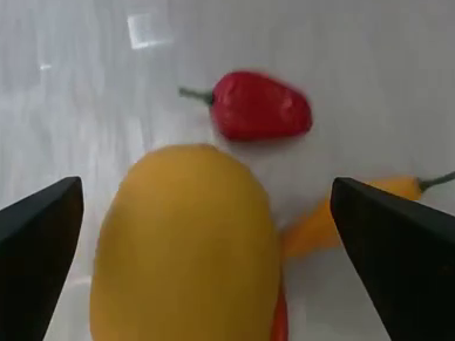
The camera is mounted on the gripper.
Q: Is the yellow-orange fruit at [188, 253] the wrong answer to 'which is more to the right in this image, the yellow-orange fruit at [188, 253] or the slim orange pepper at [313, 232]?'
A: yes
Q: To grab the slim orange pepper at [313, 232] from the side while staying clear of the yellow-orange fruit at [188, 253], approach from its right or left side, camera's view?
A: right
